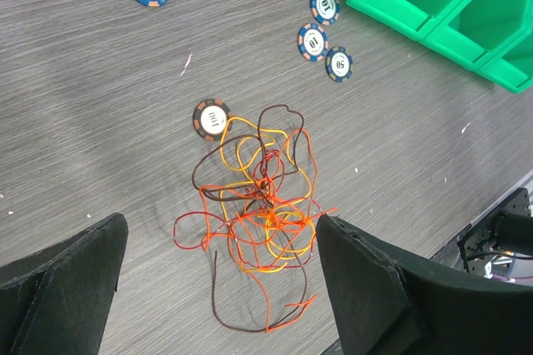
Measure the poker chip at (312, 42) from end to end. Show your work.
Real size ≈ 4.0 cm
Edge pixels: (312, 24), (312, 61)
Size in the image = 61 − 24 = 37 px
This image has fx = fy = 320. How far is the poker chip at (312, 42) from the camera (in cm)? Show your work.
Depth = focal length × real size / size in the image = 320 × 4.0 / 37 = 34.6 cm
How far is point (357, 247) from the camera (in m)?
0.10
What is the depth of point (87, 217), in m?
0.27
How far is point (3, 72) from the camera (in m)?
0.24
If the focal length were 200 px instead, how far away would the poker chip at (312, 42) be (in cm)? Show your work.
Depth = focal length × real size / size in the image = 200 × 4.0 / 37 = 21.6 cm
